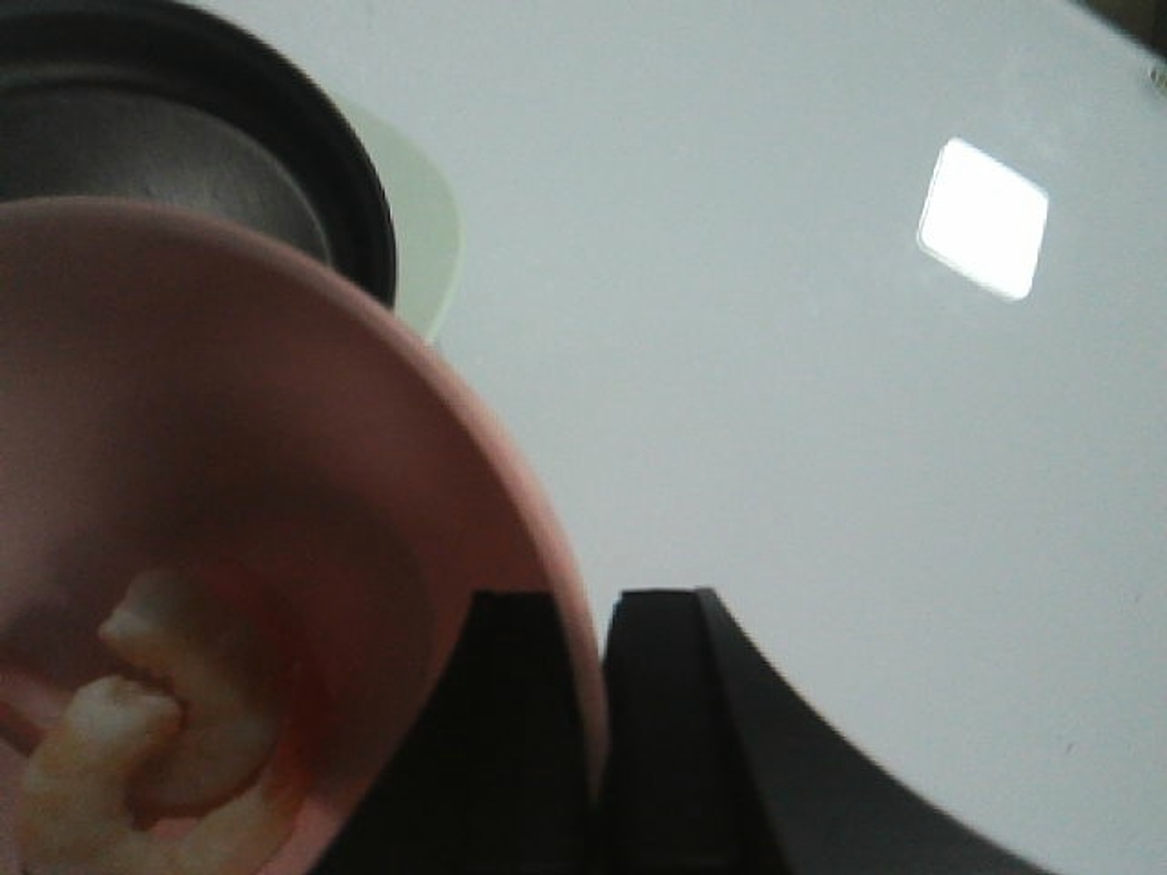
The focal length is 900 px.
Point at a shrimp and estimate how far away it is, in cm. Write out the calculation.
Location: (196, 646)
Edge pixels: (174, 573), (221, 799)
Size in the image = sqrt((221 - 174)**2 + (799 - 573)**2) = 231 px
True size ~ 4.0 cm
Distance = focal length * true size / size in the image = 900 * 4.0 / 231 = 15.6 cm
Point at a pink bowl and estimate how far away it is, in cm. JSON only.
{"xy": [216, 409], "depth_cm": 14.8}
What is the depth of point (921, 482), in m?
0.425
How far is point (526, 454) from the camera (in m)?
0.364
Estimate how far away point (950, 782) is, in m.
0.384
